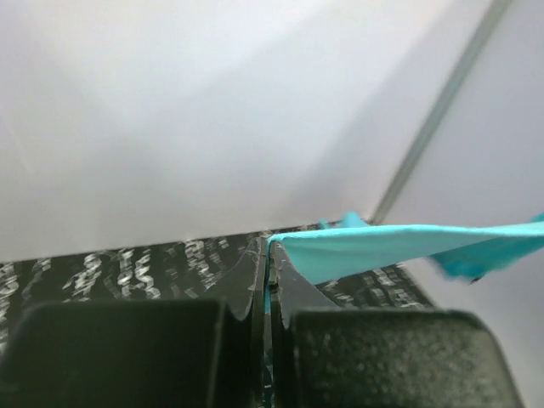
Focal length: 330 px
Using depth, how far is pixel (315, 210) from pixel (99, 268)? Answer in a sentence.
They're about 0.608 m apart.
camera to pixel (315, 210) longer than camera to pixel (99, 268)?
yes
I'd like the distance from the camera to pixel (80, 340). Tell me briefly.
0.032 m or so.
